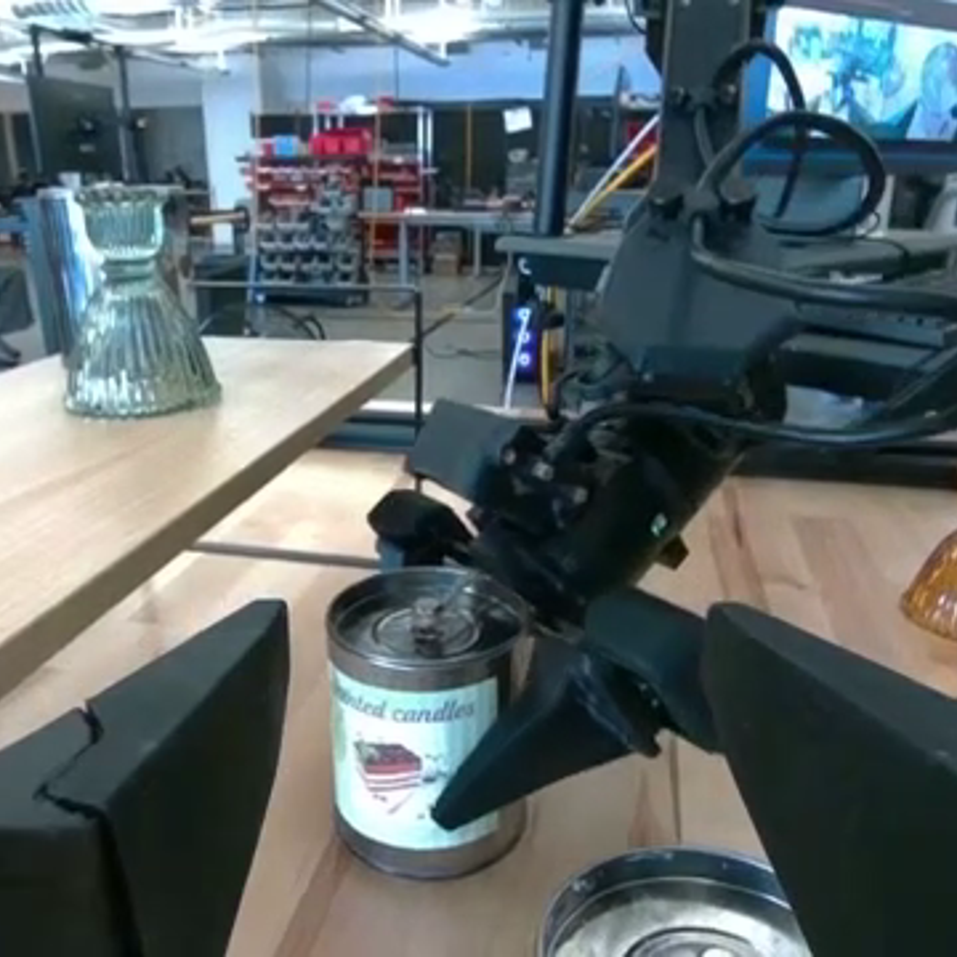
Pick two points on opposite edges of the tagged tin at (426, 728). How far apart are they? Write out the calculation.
Real size ≈ 10.5 cm
Endpoints: (426, 570), (426, 875)
Size in pixels = 875 - 570 = 305 px
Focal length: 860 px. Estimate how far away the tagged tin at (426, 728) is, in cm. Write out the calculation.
Depth = focal length * real size / size in pixels = 860 * 10.5 / 305 = 29.6 cm
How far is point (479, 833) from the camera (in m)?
0.29
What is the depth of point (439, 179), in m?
3.88
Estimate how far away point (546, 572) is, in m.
0.30
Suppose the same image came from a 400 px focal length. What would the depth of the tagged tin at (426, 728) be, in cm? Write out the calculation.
Depth = focal length * real size / size in pixels = 400 * 10.5 / 305 = 13.8 cm
